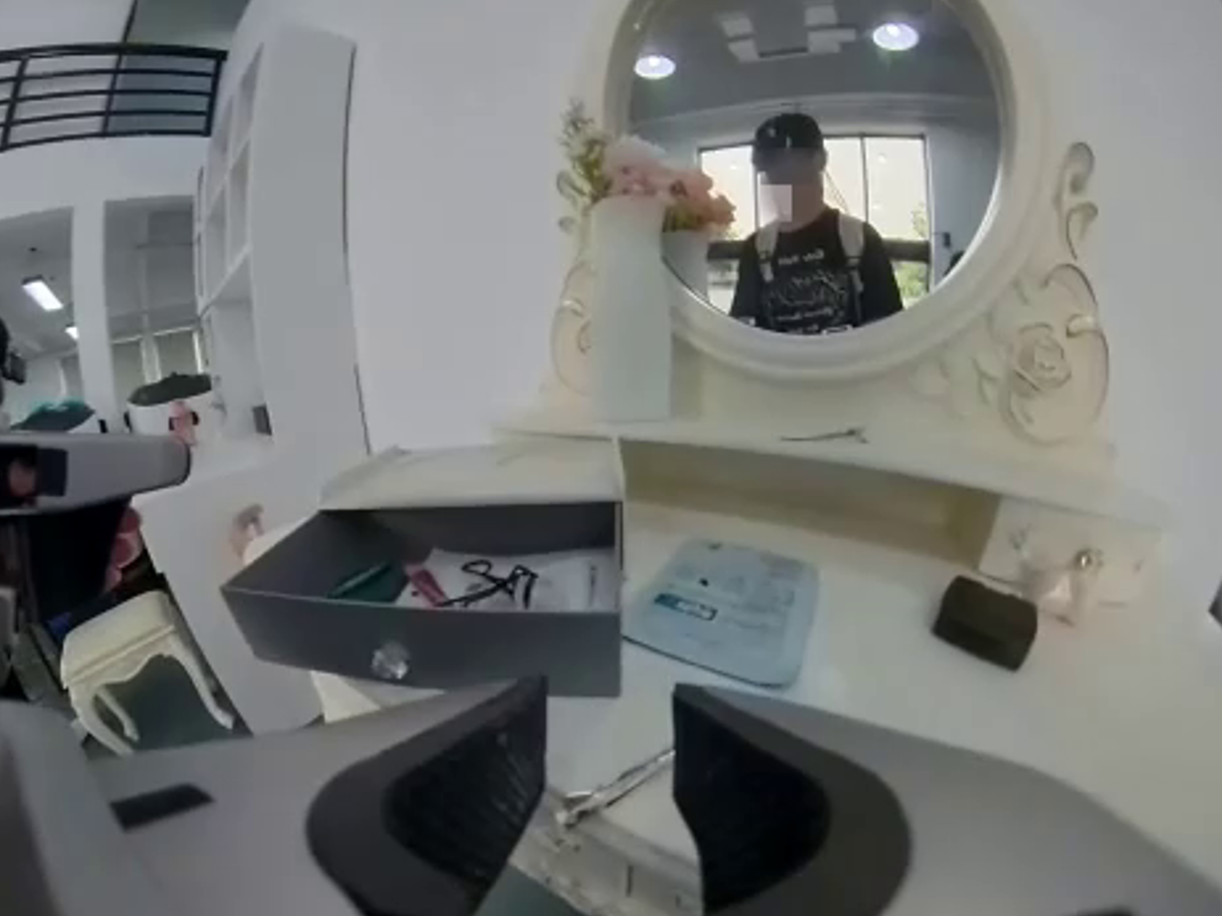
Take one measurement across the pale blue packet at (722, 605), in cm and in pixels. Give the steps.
True span ≈ 11.5 cm
Edges: (650, 581), (808, 634)
Apparent span = √((808 − 650)² + (634 − 581)²) = 167 px
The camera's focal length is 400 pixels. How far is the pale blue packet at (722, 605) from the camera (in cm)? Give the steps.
Distance = focal length × true span ÷ apparent span = 400 × 11.5 ÷ 167 = 27.5 cm
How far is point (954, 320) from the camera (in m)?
0.301
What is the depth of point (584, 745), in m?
0.173
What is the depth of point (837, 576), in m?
0.292
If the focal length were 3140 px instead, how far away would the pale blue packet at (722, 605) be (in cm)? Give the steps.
Distance = focal length × true span ÷ apparent span = 3140 × 11.5 ÷ 167 = 216.2 cm
